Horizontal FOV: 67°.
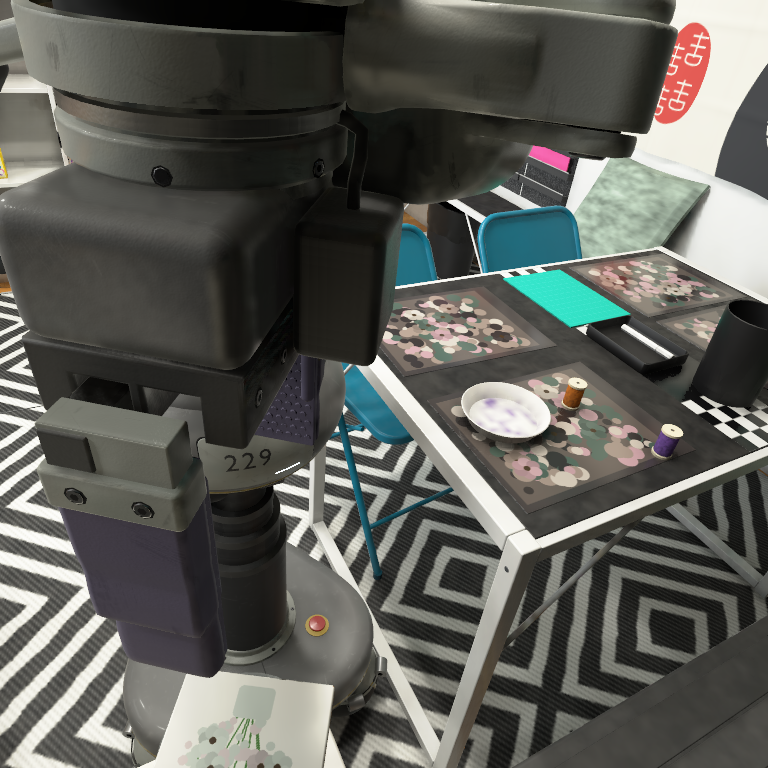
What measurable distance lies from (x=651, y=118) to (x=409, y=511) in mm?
1568

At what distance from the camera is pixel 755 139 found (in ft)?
6.198

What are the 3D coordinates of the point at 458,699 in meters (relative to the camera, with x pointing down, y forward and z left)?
(0.558, 1.025, -0.132)

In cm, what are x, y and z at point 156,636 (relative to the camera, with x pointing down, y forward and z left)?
(6.9, 15.9, 6.2)

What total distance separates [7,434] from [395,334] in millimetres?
1477

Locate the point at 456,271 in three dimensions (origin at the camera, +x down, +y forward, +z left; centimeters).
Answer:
(-60.5, 311.4, -39.0)

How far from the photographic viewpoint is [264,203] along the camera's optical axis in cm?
11.5

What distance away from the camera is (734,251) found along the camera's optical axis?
6.725 ft

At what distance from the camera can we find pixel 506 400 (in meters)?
1.025

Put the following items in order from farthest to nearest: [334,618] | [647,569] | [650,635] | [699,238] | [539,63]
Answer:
[699,238] → [647,569] → [650,635] → [334,618] → [539,63]

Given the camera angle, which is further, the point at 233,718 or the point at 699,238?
the point at 699,238

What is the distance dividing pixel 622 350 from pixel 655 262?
23.88 inches

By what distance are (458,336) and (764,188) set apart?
140.4cm

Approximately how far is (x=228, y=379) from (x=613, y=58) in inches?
3.70

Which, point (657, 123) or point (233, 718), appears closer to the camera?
point (233, 718)

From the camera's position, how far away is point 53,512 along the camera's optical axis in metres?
1.665

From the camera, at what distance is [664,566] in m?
1.705

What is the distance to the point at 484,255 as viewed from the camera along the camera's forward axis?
1.717 meters

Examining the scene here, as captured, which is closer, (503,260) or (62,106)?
(62,106)

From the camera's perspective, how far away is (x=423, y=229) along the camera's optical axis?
376.0 centimetres

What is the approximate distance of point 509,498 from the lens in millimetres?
839

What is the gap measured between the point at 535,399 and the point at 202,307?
0.946m

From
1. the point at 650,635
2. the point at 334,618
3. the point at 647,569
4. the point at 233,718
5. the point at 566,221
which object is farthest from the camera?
the point at 566,221
